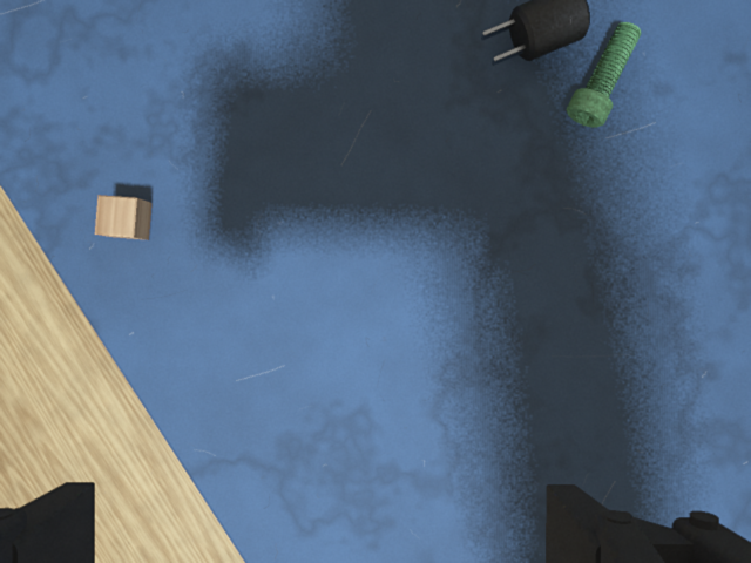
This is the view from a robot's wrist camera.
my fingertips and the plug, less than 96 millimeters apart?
No.
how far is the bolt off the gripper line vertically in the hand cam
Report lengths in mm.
up 146
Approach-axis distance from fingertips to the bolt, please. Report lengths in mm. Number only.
141
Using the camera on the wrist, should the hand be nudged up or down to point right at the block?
up
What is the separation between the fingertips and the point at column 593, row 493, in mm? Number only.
198
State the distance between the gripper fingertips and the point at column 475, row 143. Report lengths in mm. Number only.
206
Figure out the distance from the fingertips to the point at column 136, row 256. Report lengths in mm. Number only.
200
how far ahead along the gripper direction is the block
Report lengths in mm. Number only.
141
